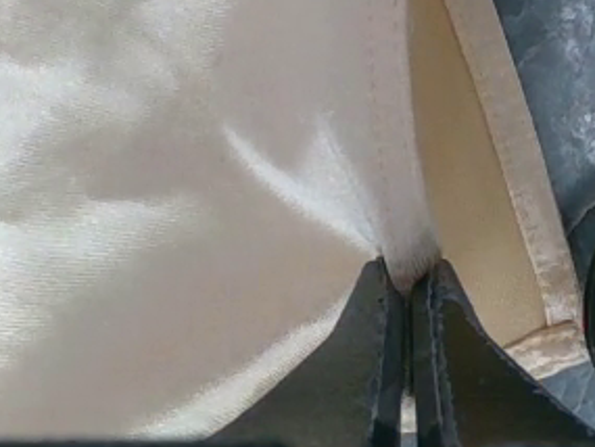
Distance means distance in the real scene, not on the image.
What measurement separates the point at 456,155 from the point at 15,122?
0.284 feet

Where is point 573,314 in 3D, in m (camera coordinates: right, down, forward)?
(0.055, 0.018, 0.176)

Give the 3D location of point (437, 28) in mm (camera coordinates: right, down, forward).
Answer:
(26, -36, 162)

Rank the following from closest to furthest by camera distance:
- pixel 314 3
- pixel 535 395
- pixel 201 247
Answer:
pixel 535 395
pixel 314 3
pixel 201 247

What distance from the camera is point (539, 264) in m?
0.175

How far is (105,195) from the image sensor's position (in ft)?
0.616

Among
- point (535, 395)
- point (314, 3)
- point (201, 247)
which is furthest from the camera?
point (201, 247)

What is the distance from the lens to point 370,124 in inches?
6.67

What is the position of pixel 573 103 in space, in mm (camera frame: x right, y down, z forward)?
(52, -23, 165)

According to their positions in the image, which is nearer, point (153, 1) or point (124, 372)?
point (153, 1)

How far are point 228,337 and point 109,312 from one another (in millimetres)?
26

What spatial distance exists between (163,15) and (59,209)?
47 millimetres

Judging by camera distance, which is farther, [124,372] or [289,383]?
[124,372]

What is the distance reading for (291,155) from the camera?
6.94 inches

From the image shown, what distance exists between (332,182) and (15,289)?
0.239 feet

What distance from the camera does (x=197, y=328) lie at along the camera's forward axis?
0.646ft

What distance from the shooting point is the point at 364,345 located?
10.4 centimetres

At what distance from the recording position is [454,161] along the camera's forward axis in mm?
170

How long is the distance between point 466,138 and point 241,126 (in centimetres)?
4.3

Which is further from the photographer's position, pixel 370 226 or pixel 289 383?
pixel 370 226

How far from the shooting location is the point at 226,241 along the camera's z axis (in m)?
0.188

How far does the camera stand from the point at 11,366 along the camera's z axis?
208 mm
